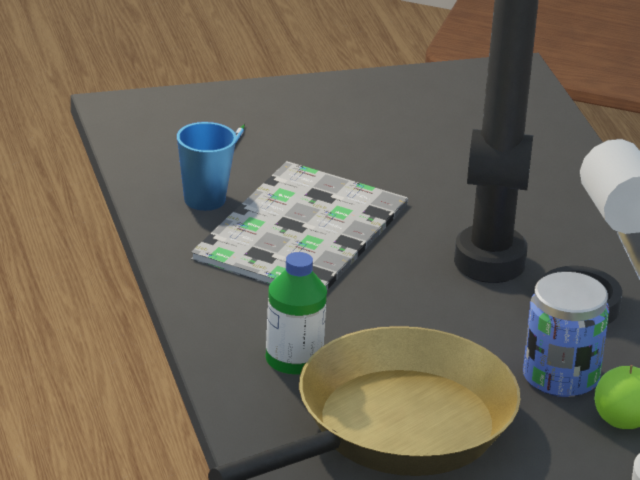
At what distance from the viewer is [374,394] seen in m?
2.840

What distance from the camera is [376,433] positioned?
277.9 cm

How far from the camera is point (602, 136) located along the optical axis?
5.109 metres

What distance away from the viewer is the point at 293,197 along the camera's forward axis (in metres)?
3.173

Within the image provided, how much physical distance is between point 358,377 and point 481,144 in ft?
1.054

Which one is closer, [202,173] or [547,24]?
[202,173]

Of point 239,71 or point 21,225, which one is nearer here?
point 21,225

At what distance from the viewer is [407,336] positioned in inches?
113.44

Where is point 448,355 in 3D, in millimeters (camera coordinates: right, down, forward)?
(144, 129, 2874)

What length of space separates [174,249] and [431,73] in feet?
1.877

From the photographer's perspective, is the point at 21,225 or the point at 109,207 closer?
the point at 109,207

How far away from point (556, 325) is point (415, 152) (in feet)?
1.816

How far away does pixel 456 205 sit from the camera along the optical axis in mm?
3197

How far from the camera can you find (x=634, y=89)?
4.318 meters

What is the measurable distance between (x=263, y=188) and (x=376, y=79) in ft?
1.137

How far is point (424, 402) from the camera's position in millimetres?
2832

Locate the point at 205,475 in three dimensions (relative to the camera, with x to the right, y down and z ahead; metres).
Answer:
(-0.184, 0.378, 4.116)
